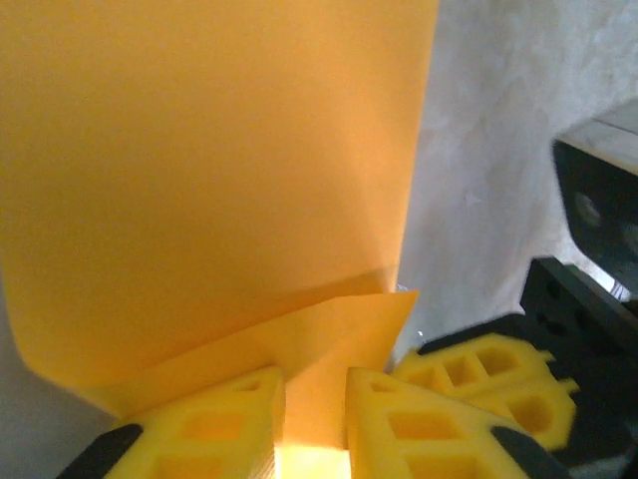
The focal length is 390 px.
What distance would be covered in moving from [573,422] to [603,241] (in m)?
0.050

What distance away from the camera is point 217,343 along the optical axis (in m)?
0.082

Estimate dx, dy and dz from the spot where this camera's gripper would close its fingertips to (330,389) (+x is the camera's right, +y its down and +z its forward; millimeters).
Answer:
(4, 7, 17)

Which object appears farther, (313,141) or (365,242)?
(365,242)

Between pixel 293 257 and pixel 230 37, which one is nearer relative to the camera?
pixel 230 37

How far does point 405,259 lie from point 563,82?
0.480 ft

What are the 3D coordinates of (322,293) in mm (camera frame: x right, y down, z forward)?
(3, 13, 102)

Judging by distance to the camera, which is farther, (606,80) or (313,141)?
(606,80)

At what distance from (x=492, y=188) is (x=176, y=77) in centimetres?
14.0

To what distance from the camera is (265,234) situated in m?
0.085

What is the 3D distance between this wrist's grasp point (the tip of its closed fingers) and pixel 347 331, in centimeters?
2.1

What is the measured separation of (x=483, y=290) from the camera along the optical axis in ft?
0.603

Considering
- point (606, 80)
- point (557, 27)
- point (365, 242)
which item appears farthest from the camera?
point (606, 80)

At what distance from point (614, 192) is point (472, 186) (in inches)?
2.33

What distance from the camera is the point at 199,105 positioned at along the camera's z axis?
68 mm

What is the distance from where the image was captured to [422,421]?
2.81 inches

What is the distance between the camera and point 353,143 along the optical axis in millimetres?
97

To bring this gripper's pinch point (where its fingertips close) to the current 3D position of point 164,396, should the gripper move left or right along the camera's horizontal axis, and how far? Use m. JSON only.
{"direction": "left", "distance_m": 0.029}

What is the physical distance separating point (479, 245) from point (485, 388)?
2.79 inches

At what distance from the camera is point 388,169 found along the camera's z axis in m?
0.110

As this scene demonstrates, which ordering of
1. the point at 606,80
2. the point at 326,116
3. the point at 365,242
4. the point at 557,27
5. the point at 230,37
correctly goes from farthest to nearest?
the point at 606,80, the point at 557,27, the point at 365,242, the point at 326,116, the point at 230,37

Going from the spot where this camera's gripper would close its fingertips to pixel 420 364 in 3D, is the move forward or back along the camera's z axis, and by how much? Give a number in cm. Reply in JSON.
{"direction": "forward", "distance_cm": 3.7}

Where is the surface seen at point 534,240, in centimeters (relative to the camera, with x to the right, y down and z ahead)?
(12.7, -0.1, 22.2)

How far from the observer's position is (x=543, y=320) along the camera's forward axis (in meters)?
0.148

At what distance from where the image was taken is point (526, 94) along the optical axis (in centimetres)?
16.6

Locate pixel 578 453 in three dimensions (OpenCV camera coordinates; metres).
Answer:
(0.064, 0.050, 0.093)

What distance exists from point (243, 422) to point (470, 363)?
85mm
